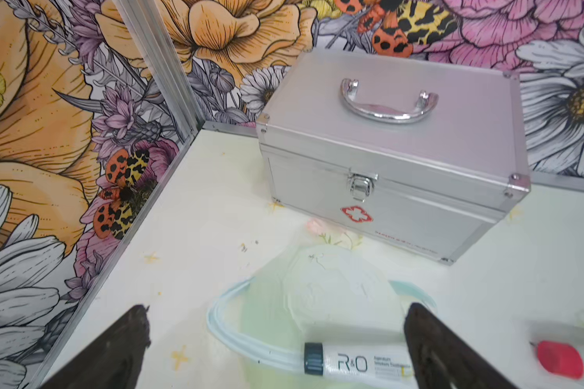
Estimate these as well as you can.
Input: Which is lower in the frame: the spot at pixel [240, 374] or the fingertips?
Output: The spot at pixel [240, 374]
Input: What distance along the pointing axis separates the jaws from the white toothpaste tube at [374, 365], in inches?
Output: About 3.7 in
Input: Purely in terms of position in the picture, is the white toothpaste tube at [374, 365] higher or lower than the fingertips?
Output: Lower
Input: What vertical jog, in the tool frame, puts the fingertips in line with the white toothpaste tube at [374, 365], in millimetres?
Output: 199 mm down
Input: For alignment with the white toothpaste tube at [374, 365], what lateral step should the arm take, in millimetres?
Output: 95 mm right
